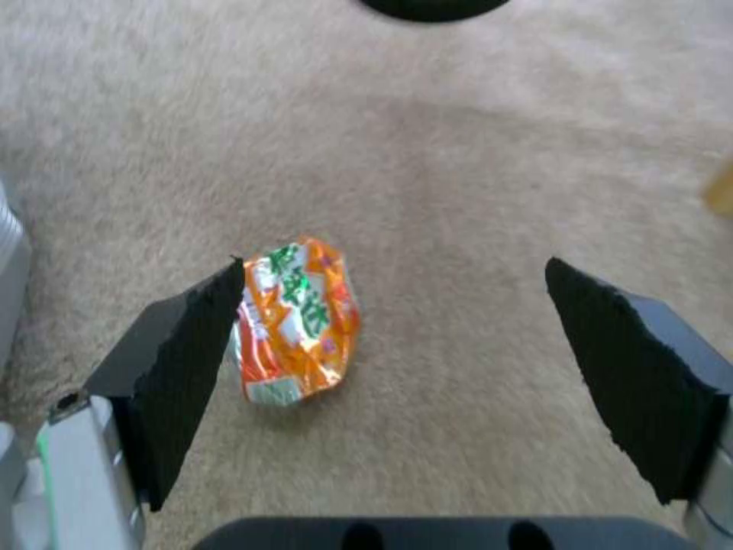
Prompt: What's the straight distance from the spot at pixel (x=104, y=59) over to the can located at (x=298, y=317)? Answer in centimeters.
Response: 36.2 centimetres

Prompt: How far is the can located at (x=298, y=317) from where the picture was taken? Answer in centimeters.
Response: 23.2 centimetres

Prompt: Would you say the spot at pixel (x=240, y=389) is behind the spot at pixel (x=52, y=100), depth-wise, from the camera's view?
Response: No

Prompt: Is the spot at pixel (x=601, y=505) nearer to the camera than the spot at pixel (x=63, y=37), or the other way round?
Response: The spot at pixel (x=601, y=505)

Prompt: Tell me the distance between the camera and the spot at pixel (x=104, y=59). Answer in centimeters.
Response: 40.4 centimetres

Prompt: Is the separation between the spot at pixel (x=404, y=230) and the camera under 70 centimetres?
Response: Yes

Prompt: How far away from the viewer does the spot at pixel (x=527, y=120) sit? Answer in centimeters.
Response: 41.8 centimetres

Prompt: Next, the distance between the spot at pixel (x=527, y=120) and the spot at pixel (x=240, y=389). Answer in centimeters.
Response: 37.1 centimetres

